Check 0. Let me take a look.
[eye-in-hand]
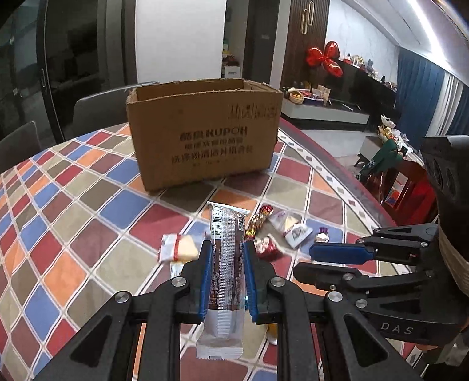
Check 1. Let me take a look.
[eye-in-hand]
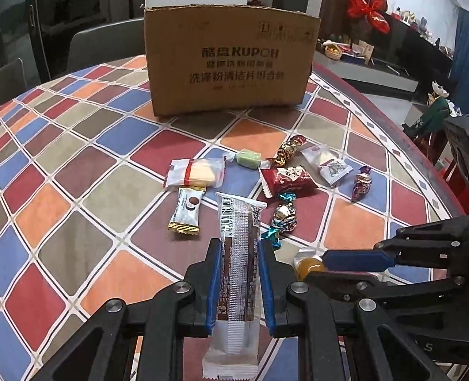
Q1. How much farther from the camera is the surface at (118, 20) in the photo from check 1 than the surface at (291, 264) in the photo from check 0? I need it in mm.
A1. 744 mm

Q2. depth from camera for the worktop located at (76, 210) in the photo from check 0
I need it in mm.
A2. 244 mm

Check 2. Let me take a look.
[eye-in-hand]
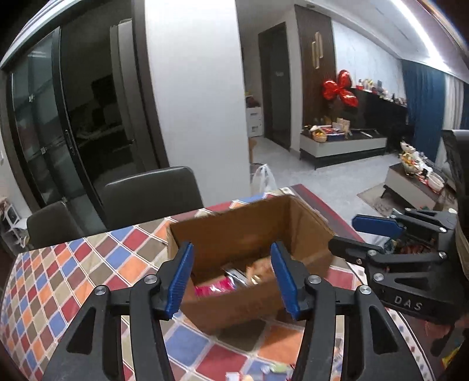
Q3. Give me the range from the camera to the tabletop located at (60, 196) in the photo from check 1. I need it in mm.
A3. 198 mm

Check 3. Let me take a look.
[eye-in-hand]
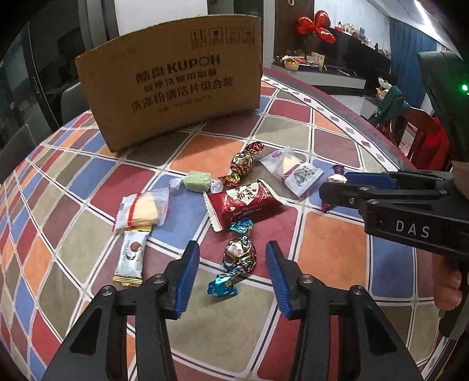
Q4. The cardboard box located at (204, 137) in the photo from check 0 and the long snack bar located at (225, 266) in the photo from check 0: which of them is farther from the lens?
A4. the cardboard box

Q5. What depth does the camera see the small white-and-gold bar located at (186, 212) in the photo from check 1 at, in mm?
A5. 186 mm

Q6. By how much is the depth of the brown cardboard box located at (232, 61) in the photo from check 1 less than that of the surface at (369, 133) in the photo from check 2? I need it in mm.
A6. 2054 mm

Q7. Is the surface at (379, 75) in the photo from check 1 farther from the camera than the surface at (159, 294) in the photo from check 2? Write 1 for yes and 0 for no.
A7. 1

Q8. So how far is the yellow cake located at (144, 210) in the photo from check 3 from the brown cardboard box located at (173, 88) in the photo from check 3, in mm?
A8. 146 mm

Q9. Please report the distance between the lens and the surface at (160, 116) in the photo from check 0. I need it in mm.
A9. 215 mm

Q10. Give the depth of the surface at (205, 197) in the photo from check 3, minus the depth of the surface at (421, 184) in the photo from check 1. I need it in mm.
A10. -109 mm

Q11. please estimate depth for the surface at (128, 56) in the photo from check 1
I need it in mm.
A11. 525 mm

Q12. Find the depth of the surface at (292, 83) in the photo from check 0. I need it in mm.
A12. 2198 mm

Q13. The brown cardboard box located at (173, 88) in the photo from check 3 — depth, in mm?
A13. 178 mm

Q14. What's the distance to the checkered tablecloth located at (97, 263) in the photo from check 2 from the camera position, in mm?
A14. 382 mm

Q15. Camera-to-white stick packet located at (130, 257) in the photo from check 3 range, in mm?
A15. 117 mm

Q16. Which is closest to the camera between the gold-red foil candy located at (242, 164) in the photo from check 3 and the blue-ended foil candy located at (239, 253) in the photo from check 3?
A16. the blue-ended foil candy

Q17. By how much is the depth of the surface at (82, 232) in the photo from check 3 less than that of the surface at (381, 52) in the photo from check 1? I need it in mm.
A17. 1921 mm

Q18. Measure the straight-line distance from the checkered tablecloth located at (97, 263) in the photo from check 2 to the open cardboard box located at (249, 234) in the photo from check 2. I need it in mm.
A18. 436 mm

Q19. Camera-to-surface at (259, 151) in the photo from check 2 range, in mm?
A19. 2759 mm

